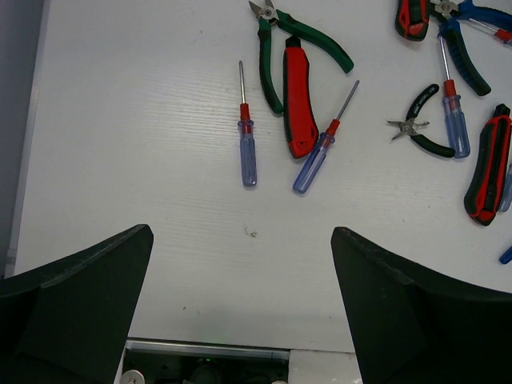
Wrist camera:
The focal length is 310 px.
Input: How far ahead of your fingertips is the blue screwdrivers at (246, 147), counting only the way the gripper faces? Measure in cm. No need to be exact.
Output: 20 cm
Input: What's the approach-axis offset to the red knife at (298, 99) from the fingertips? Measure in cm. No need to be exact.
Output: 25 cm
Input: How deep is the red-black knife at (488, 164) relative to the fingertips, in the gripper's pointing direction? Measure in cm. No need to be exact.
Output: 20 cm
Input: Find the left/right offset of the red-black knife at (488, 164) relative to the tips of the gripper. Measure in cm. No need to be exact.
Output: Right 31 cm
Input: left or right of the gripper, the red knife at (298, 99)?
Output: Right
